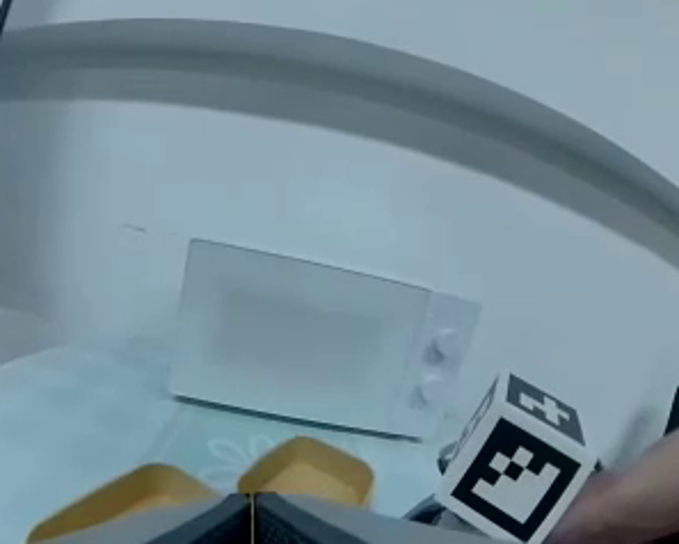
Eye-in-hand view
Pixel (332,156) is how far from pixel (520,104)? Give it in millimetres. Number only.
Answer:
465
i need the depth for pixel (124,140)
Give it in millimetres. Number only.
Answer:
798
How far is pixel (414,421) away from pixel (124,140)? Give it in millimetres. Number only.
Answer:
957
